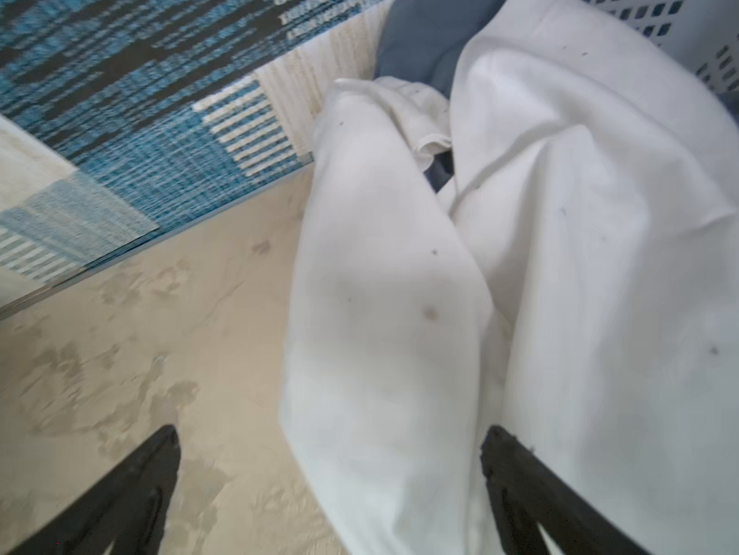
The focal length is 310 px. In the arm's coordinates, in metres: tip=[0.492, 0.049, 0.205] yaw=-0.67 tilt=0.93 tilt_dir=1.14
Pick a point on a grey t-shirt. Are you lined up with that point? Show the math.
Grey t-shirt: pixel (416, 43)
Going straight down, the gripper lands at: (396, 435)
Offset right in the picture: about 0.051 m
Offset up in the picture: about 0.240 m
Picture right, in the arm's axes = (cos(yaw), sin(yaw)) = (cos(-0.67), sin(-0.67)) = (0.784, -0.621)
Picture up, in the arm's axes = (-sin(yaw), cos(yaw)) = (0.621, 0.784)
Move = offset right * picture right + offset up * picture up = 0.051 * (0.784, -0.621) + 0.240 * (0.621, 0.784) = (0.189, 0.156) m
New position = tip + move = (0.492, 0.049) + (0.189, 0.156) = (0.681, 0.205) m
Distance to move = sqrt(0.189^2 + 0.156^2) = 0.245 m
Lined up (within 0.02 m)? 0.245 >= 0.02, so no
